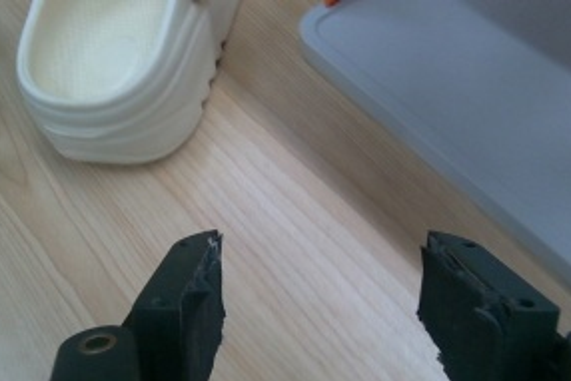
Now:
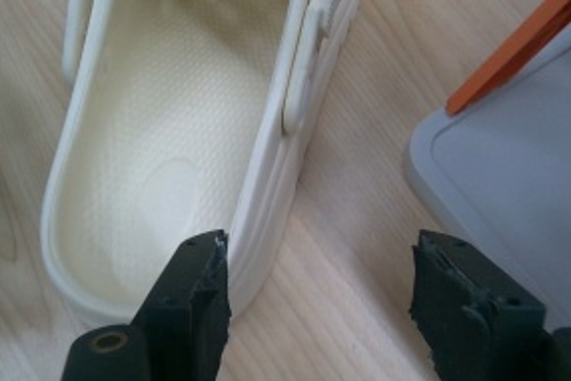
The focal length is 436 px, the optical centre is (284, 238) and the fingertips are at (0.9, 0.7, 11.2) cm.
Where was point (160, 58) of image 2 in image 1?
out of view
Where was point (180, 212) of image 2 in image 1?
[124, 65]
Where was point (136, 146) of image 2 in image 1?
[90, 31]
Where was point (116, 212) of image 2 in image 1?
[74, 62]
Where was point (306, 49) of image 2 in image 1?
out of view
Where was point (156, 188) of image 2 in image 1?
[105, 51]
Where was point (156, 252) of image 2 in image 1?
[105, 88]
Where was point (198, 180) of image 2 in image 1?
[136, 46]
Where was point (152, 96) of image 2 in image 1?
out of view
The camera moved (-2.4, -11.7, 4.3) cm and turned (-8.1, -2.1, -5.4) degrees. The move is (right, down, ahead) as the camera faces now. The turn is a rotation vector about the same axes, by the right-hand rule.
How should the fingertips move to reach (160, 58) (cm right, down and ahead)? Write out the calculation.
Match in image 1: out of view, so can't triangulate
Depth by eye ≈ 18.4 cm
Right of the camera = (x - centre x) * depth / focal length = (160 - 284) * 18.4 / 436 = -5.2 cm
Down from the camera = (y - centre y) * depth / focal length = (58 - 238) * 18.4 / 436 = -7.6 cm
From the fingertips = (right, down, depth) - fingertips = (-5.2, -7.6, 18.4) - (0.9, 0.7, 11.2) = (-6.1, -8.3, 7.2) cm
Between the fingers? no
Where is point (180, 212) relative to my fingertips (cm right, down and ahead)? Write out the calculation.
Match in image 1: (124, 65)
Lens distortion: small
Corrected for the turn = (124, 65) rotated by (8.1, 2.1, 5.4) degrees = (152, -23)
Disparity in y = -23 - 212 = -235 px
Pixels from centre = -23 - 238 = -261 px
Depth = (focal length * move down - pixels from centre * move ahead) / disparity = (436 * (-11.7) - (-261) * 4.3) / (-235) = (-5101.2 - (-1122.3)) / (-235) = -3978.9 / (-235) = 16.9 cm
Right of the camera = (x - centre x) * depth / focal length = (180 - 284) * 16.9 / 436 = -4.0 cm
Down from the camera = (y - centre y) * depth / focal length = (212 - 238) * 16.9 / 436 = -1.0 cm
From the fingertips = (right, down, depth) - fingertips = (-4.0, -1.0, 16.9) - (0.9, 0.7, 11.2) = (-4.9, -1.7, 5.7) cm
Between the fingers? no
